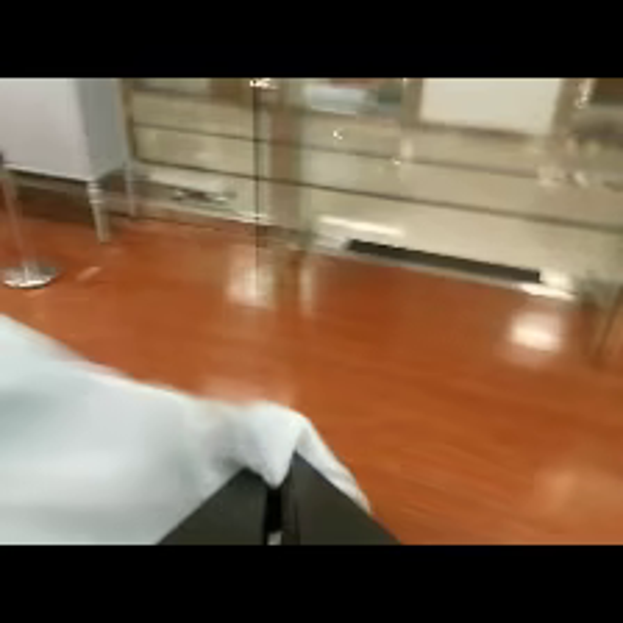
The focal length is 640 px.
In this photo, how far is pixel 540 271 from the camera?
1.007m
